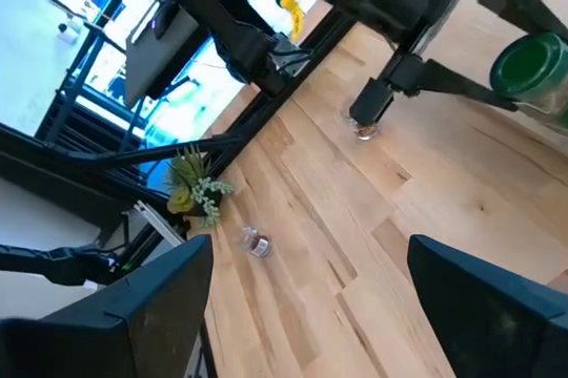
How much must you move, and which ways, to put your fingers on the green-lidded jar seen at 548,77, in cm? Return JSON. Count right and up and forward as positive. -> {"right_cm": 16.3, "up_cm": 4.8, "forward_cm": 13.5}
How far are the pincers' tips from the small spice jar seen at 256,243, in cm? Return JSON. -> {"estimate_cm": 43.4}
